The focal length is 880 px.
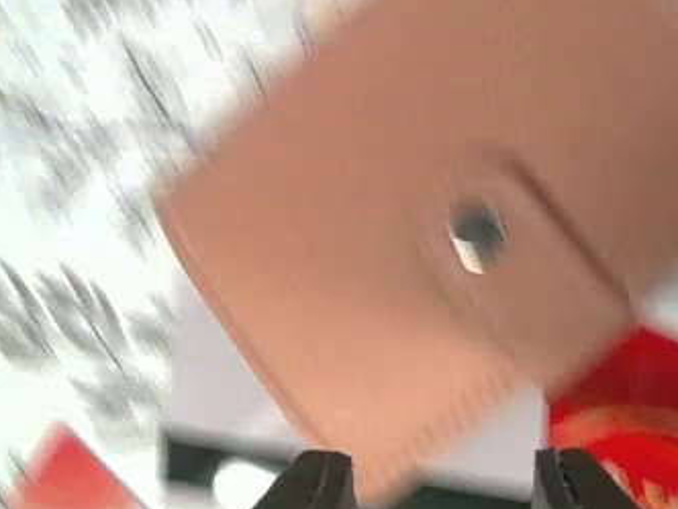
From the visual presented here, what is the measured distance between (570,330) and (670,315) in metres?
0.023

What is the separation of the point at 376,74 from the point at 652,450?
8.7 cm

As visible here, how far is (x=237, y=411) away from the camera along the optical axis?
0.651ft

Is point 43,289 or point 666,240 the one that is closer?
point 666,240

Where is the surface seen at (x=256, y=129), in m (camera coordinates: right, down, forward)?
(-0.016, -0.024, 0.172)

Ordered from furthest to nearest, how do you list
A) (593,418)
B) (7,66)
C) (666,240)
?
1. (7,66)
2. (593,418)
3. (666,240)

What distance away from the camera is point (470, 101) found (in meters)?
0.155

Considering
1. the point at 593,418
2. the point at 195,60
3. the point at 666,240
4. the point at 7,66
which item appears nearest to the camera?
the point at 666,240

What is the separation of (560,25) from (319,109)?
0.048m

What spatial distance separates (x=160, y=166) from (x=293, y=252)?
0.050m

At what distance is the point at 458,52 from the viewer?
0.511 feet

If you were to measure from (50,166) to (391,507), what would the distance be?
0.369ft

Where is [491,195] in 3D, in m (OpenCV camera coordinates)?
(0.027, -0.011, 0.154)

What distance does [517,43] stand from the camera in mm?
152

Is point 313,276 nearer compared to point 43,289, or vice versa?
point 313,276

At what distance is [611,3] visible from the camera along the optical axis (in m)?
0.146

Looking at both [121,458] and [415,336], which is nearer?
[415,336]

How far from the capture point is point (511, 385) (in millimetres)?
155

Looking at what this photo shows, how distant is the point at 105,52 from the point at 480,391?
0.119 metres

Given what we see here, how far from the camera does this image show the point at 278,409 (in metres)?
0.194

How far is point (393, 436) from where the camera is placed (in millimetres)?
165

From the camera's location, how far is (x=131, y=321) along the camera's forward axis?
8.23 inches

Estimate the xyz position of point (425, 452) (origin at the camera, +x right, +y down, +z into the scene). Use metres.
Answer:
(0.016, 0.036, 0.163)
